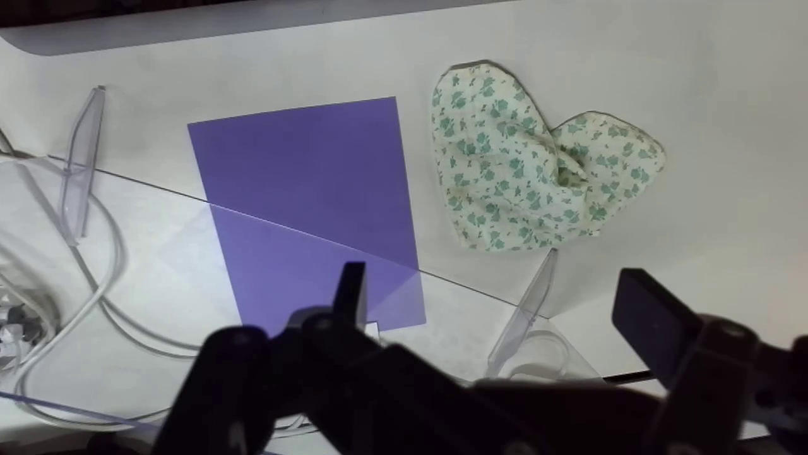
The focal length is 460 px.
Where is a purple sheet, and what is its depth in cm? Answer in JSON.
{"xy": [301, 166], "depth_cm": 59.5}
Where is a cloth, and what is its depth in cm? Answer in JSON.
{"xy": [537, 182], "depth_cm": 59.9}
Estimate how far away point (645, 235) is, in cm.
67.1
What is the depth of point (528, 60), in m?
0.578
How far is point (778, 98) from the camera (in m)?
0.625
